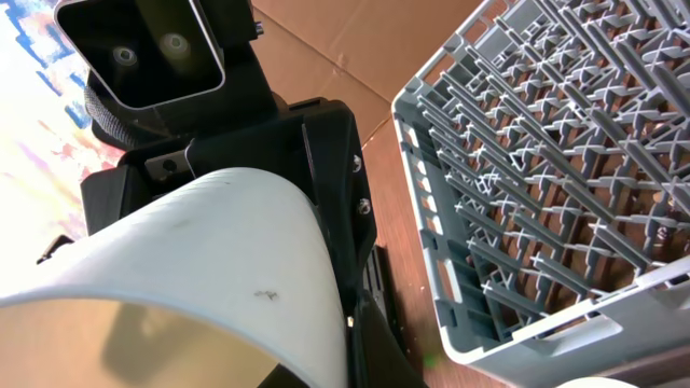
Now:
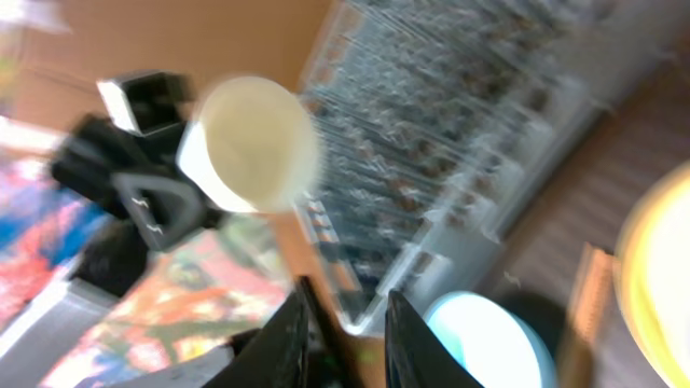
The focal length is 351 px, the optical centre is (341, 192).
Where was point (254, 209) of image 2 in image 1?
moved
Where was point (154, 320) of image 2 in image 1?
hidden
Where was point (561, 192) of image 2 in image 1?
out of view
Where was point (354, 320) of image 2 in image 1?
[456, 342]
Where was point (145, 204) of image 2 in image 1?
moved
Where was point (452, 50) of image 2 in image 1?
out of view
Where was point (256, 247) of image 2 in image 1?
hidden
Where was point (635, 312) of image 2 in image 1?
out of view
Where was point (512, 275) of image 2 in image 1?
out of view
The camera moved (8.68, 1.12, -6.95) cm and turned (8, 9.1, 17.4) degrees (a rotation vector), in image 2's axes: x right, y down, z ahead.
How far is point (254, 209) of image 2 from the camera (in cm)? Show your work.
In image 1: it moved, so can't triangulate
Depth ~ 18.7 cm
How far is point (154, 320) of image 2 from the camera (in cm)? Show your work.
In image 1: hidden, so can't triangulate
Depth ~ 102.0 cm
